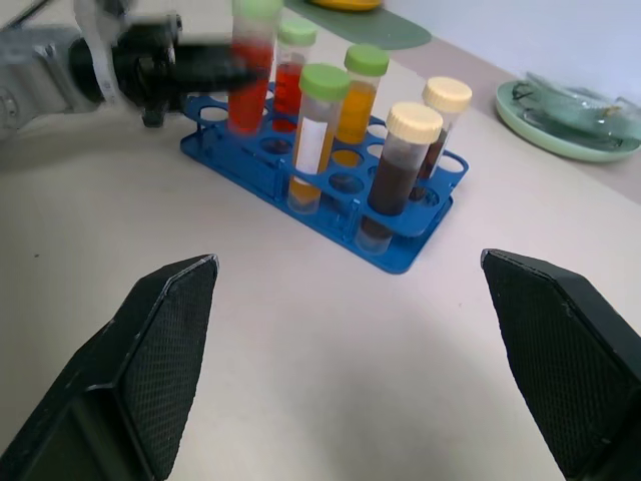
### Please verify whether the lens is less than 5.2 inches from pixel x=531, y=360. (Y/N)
Y

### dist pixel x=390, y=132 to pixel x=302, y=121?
2.4 inches

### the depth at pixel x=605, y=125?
18.4 inches

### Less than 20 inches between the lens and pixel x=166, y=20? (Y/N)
Y

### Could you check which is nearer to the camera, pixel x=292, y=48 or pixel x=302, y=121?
Pixel x=302, y=121

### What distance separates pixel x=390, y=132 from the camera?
9.6 inches

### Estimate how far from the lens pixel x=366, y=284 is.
11.5 inches

